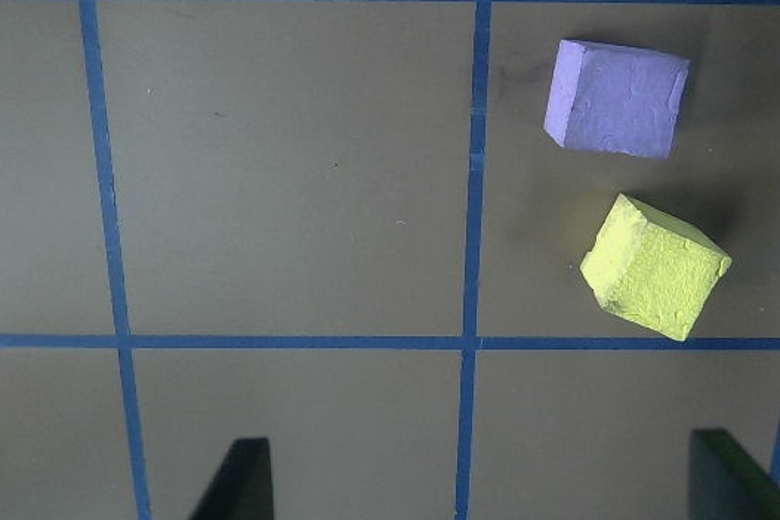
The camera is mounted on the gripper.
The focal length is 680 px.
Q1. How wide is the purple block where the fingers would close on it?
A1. Around 76 mm, I'd say.

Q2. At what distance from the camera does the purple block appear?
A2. Close to 381 mm.

